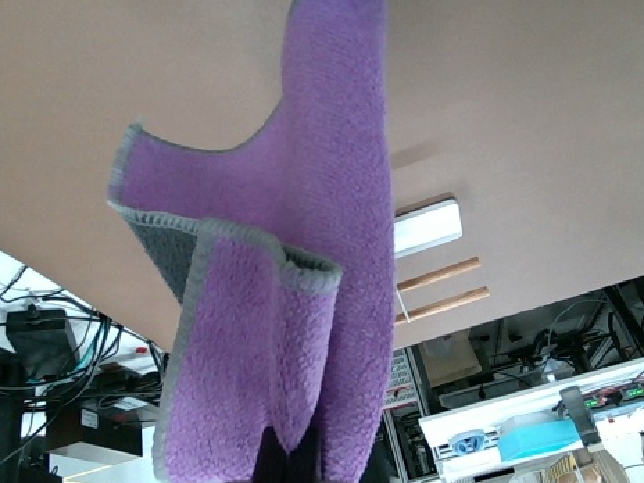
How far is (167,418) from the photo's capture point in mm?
153

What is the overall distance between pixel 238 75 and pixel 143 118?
0.10 metres

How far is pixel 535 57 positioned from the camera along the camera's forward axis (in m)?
0.56

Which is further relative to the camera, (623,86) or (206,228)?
(623,86)

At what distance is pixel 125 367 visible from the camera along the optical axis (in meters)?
1.04

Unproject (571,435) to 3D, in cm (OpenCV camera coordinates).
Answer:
(102.9, 80.1, 217.1)

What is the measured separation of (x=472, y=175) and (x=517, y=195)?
4.12 inches

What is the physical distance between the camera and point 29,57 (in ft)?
1.49

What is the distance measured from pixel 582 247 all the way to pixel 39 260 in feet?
2.88

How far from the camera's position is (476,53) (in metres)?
0.54

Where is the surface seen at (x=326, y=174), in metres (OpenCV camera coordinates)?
(0.001, -0.019, 0.154)

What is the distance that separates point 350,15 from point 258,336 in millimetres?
97

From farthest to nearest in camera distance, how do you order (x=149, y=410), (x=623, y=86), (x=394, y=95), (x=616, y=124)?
(x=149, y=410) → (x=616, y=124) → (x=623, y=86) → (x=394, y=95)

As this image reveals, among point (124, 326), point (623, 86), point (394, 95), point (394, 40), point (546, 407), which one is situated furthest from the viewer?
point (546, 407)

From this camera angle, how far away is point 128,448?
121.5 cm

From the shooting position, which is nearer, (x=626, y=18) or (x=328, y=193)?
(x=328, y=193)

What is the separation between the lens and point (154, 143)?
18.1 centimetres

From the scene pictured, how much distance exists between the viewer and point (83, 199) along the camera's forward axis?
0.61 m

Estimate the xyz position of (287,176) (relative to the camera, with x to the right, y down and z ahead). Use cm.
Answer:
(-1.0, -1.9, 16.3)

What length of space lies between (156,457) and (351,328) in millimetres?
69

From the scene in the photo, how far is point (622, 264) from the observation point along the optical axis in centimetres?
106.5

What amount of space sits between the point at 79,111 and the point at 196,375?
0.43m

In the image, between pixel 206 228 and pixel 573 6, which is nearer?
pixel 206 228
